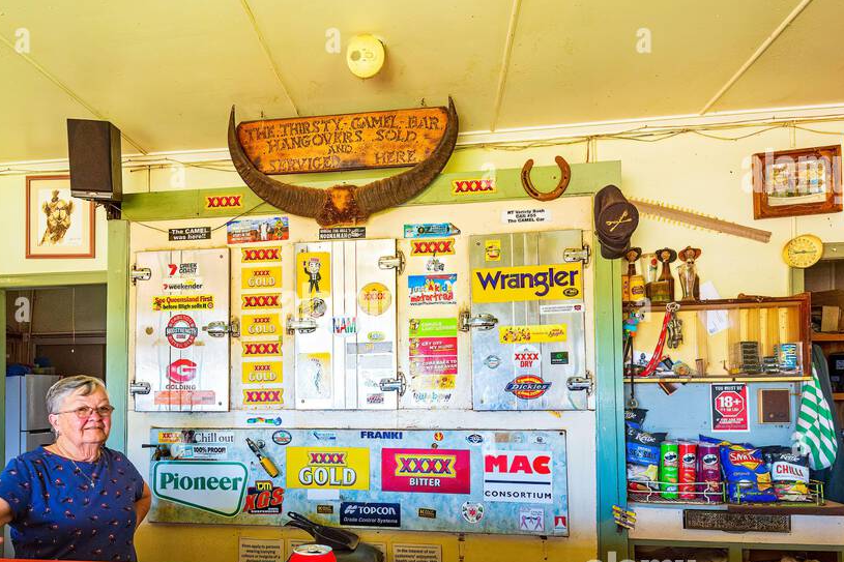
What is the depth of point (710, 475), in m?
3.285
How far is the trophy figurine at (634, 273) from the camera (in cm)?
346.3
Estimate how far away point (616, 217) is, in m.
3.266
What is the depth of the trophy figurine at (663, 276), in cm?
344.9
